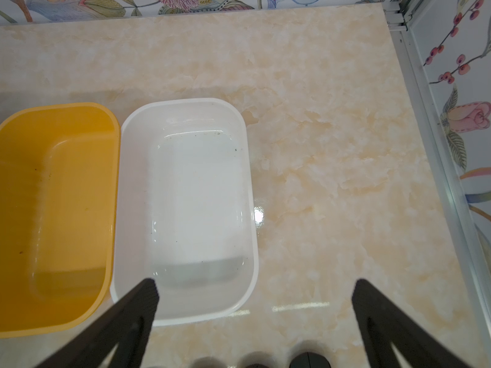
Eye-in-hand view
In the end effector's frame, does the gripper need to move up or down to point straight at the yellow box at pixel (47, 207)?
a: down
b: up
a
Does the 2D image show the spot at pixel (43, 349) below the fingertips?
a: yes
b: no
a
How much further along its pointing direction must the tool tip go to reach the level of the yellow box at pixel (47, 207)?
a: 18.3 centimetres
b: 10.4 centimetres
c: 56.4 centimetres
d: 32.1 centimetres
a
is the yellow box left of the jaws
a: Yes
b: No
a
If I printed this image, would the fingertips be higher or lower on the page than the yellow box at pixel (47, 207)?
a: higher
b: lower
b
